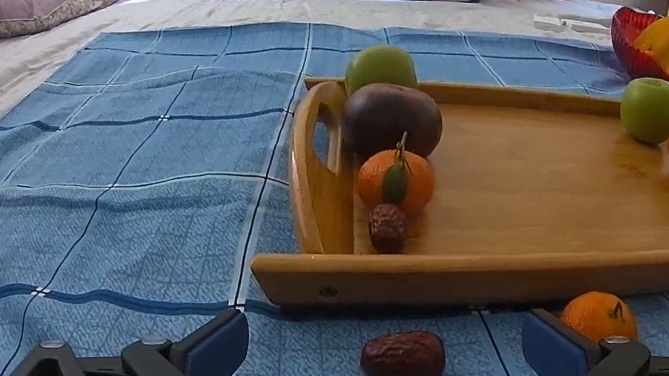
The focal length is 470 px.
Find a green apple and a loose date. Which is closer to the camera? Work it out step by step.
Green apple: pixel (381, 70), depth ≈ 32.8 cm
Loose date: pixel (403, 357), depth ≈ 15.8 cm
Depths: 15.8 < 32.8
Closer to the camera: loose date
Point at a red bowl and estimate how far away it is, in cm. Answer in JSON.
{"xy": [633, 44], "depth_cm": 56.0}
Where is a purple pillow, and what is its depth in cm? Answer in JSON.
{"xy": [47, 0], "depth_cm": 86.1}
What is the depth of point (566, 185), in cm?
29.2
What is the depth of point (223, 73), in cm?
41.3
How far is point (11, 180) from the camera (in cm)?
26.1
